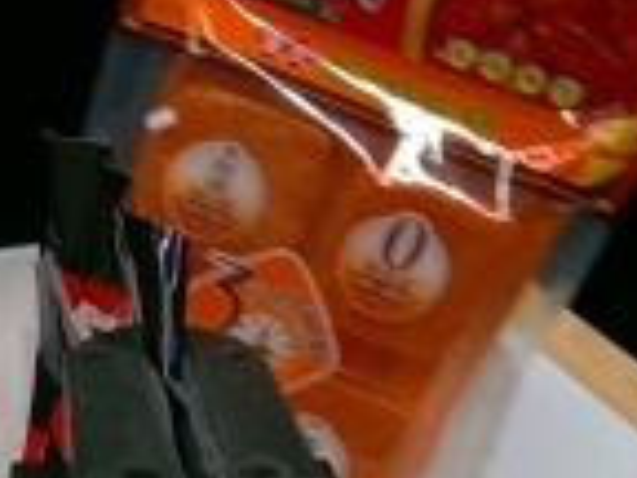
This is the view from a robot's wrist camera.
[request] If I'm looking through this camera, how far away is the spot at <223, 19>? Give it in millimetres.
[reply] Depth: 347 mm.
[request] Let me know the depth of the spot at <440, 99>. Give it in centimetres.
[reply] 34.5 cm.
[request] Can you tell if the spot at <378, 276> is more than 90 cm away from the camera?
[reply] no
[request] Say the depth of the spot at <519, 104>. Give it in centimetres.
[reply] Approximately 34.5 cm.
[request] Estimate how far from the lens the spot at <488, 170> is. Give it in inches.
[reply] 13.5 in, roughly.
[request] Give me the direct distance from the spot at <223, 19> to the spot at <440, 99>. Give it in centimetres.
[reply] It comes to 7.8 cm.
